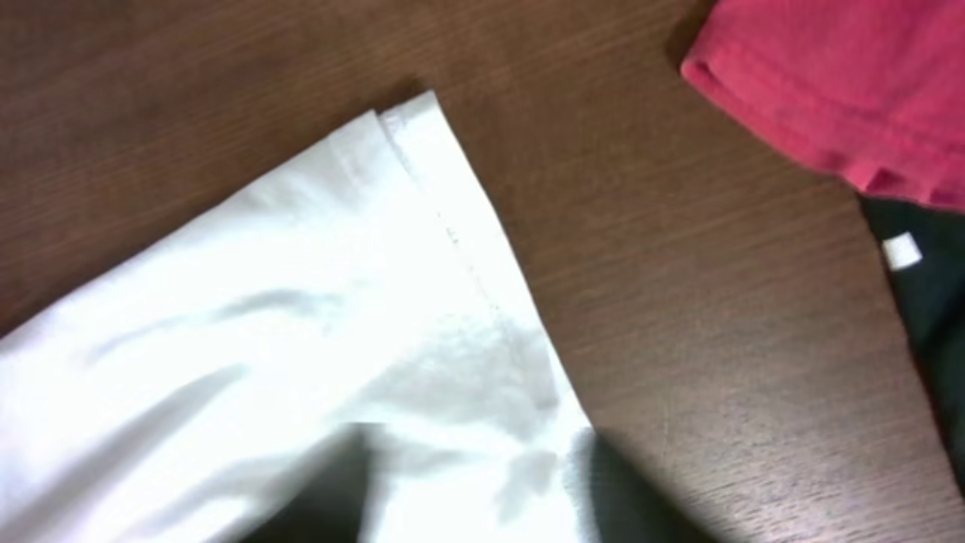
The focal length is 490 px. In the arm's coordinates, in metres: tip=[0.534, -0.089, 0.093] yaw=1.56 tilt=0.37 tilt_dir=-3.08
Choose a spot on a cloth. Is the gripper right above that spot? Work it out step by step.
Cloth: pixel (320, 322)
Where the gripper would land: (486, 344)
Gap right in the picture ≈ -0.066 m
Gap up in the picture ≈ 0.008 m
Picture right, in the arm's axes = (cos(yaw), sin(yaw)) = (cos(1.56), sin(1.56)) = (0.011, 1.000)
Picture up, in the arm's axes = (-sin(yaw), cos(yaw)) = (-1.000, 0.011)
Move = gap right × picture right + gap up × picture up = -0.066 × (0.011, 1.000) + 0.008 × (-1.000, 0.011) = (-0.009, -0.066) m
Target = tip + move = (0.534, -0.089) + (-0.009, -0.066) = (0.525, -0.155) m
Length of the move = √((-0.009)² + (-0.066)²) = 0.067 m
Lined up (within 0.02 m)? 0.067 ≥ 0.02, so no
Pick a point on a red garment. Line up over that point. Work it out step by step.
Red garment: pixel (836, 73)
Where the gripper would land: (486, 344)
Gap right in the picture ≈ 0.123 m
Gap up in the picture ≈ 0.099 m
Picture right, in the arm's axes = (cos(yaw), sin(yaw)) = (cos(1.56), sin(1.56)) = (0.011, 1.000)
Picture up, in the arm's axes = (-sin(yaw), cos(yaw)) = (-1.000, 0.011)
Move = gap right × picture right + gap up × picture up = 0.123 × (0.011, 1.000) + 0.099 × (-1.000, 0.011) = (-0.098, 0.124) m
Target = tip + move = (0.534, -0.089) + (-0.098, 0.124) = (0.436, 0.035) m
Length of the move = √((-0.098)² + 0.124²) = 0.158 m
Lined up to begin with (within 0.02 m)? 0.158 ≥ 0.02, so no
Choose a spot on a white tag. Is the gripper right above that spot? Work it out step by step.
White tag: pixel (902, 255)
Where the gripper would land: (486, 344)
Gap right in the picture ≈ 0.155 m
Gap up in the picture ≈ 0.035 m
Picture right, in the arm's axes = (cos(yaw), sin(yaw)) = (cos(1.56), sin(1.56)) = (0.011, 1.000)
Picture up, in the arm's axes = (-sin(yaw), cos(yaw)) = (-1.000, 0.011)
Move = gap right × picture right + gap up × picture up = 0.155 × (0.011, 1.000) + 0.035 × (-1.000, 0.011) = (-0.033, 0.155) m
Target = tip + move = (0.534, -0.089) + (-0.033, 0.155) = (0.501, 0.066) m
Length of the move = √((-0.033)² + 0.155²) = 0.158 m
Lined up (within 0.02 m)? 0.158 ≥ 0.02, so no
